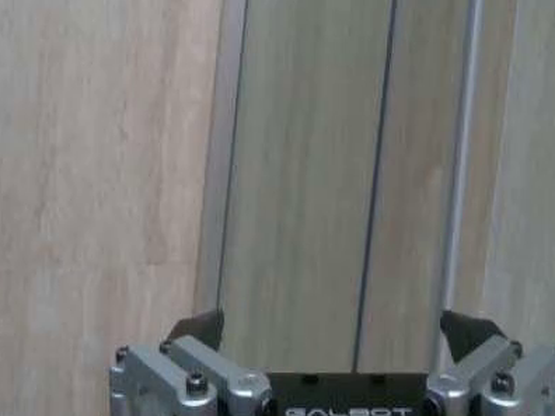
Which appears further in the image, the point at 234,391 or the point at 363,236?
the point at 363,236

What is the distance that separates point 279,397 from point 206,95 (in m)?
0.690

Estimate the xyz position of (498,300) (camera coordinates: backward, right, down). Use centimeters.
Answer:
(-121.7, 60.6, 18.9)

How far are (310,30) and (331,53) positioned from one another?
0.048 m

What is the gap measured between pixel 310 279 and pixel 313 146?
0.130m

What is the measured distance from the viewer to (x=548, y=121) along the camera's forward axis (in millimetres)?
1127

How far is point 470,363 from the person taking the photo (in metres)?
0.140

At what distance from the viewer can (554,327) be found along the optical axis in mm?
1093

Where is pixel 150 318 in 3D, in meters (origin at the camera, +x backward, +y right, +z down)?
(-0.796, -0.214, 0.139)

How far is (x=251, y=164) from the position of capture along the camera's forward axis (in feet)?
2.460

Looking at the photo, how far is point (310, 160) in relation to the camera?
0.601m

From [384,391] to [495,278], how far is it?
123.4 centimetres

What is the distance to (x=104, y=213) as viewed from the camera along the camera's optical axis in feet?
2.413

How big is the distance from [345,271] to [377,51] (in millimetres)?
191

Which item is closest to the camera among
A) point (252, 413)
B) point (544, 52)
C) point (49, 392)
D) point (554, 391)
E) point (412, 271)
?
point (252, 413)

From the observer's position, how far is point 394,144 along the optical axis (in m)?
0.478

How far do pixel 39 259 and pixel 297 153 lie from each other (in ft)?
1.327

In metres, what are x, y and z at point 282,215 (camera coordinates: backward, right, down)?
(-0.642, 0.007, 0.006)

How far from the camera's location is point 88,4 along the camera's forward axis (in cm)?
68.4

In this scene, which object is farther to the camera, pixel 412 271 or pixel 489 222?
pixel 489 222

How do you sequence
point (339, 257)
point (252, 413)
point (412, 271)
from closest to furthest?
point (252, 413)
point (412, 271)
point (339, 257)

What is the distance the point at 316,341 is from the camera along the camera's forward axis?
566 millimetres

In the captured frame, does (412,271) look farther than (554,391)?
Yes
